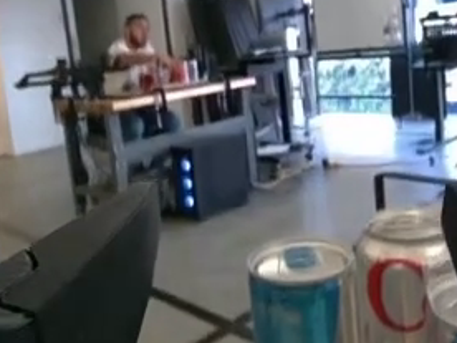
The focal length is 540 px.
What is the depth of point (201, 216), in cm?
319.3
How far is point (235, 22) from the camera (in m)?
3.693
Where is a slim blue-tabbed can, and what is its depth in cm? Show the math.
Location: (300, 267)
Endpoints: (252, 305), (351, 300)
Span in pixels = √((351 − 252)² + (305 − 300)²) = 99 px
True span ≈ 4.6 cm
Distance = focal length × true span ÷ span in pixels = 540 × 4.6 ÷ 99 = 25.1 cm
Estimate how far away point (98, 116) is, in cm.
296.1
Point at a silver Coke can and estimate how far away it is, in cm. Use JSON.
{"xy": [399, 249], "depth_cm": 30.1}
